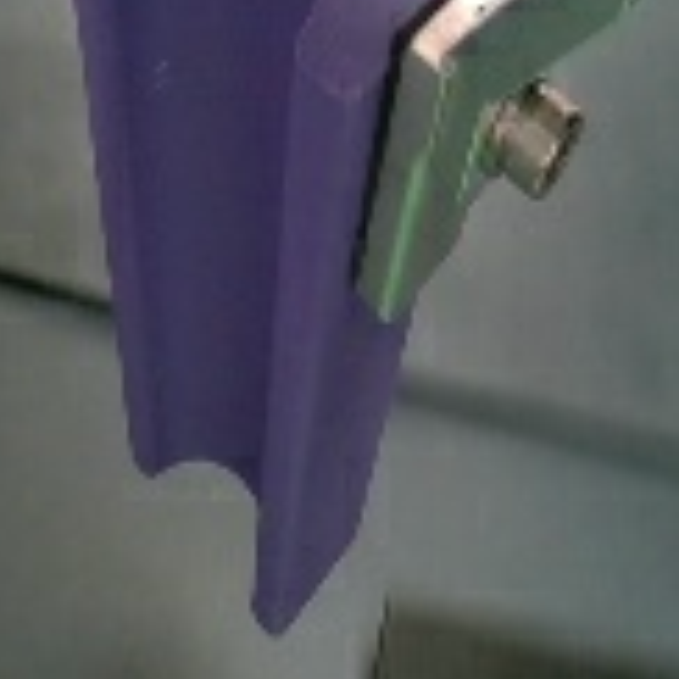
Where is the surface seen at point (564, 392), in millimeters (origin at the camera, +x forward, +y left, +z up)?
(464, -111, -19)

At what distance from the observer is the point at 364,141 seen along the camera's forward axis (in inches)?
4.47

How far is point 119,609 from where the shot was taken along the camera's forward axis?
33.9 cm

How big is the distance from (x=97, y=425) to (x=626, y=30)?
0.312 metres

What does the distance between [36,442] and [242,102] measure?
244mm

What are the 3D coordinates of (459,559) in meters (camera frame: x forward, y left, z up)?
(0.407, -0.052, -0.073)

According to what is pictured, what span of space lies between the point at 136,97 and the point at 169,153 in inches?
0.67

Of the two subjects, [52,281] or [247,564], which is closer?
[247,564]

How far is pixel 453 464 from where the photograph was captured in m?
0.439

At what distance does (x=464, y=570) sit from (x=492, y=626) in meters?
0.061

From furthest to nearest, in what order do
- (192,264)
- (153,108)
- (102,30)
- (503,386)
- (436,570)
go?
1. (503,386)
2. (436,570)
3. (192,264)
4. (153,108)
5. (102,30)

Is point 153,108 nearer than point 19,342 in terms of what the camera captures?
Yes

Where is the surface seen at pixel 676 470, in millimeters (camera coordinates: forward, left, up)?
(481, -170, -50)

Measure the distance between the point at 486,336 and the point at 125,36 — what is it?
1.086 feet

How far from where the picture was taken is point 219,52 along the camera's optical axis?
15.8 cm

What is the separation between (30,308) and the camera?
1.352ft

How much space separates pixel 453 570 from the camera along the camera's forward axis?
1.316 ft

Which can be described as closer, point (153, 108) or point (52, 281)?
point (153, 108)

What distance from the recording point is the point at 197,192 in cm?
18.3

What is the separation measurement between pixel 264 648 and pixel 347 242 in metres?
0.248

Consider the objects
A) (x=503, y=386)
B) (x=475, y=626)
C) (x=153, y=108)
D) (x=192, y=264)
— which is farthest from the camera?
(x=503, y=386)

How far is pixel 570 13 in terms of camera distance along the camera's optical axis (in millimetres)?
104

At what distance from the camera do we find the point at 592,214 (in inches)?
18.50
